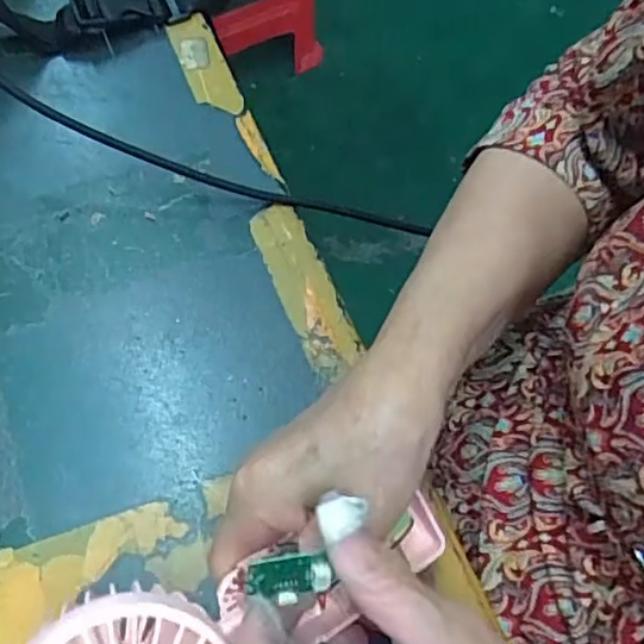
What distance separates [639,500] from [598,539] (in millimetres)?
44

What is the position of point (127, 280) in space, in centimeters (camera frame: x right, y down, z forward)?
(-10.9, -2.4, 36.6)

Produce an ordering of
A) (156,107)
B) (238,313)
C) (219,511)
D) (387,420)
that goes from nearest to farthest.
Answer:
(387,420), (219,511), (238,313), (156,107)

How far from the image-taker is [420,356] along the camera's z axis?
28.3 cm

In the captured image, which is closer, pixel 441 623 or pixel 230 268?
pixel 441 623

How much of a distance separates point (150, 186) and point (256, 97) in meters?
1.081

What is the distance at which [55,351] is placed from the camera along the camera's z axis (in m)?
0.349

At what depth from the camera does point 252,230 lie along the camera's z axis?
1.273 feet

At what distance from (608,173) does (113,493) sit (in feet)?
0.912

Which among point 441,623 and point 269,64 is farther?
point 269,64

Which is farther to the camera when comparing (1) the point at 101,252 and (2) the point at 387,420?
(1) the point at 101,252

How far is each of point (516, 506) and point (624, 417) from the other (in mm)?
101

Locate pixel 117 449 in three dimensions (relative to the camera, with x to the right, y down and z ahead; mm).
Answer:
(-103, 62, 333)

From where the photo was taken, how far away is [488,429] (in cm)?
37.6

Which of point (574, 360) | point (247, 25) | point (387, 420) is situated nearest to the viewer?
point (387, 420)

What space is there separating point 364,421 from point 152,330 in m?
0.144

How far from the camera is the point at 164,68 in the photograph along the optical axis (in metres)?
0.429

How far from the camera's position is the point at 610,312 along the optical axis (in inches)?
10.88

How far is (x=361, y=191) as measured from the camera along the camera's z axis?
4.444ft

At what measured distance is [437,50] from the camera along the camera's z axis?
172.8cm

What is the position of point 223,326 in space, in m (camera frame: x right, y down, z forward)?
(-0.055, 0.002, 0.364)

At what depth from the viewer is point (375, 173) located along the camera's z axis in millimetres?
1365

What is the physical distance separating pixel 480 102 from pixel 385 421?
5.788 feet
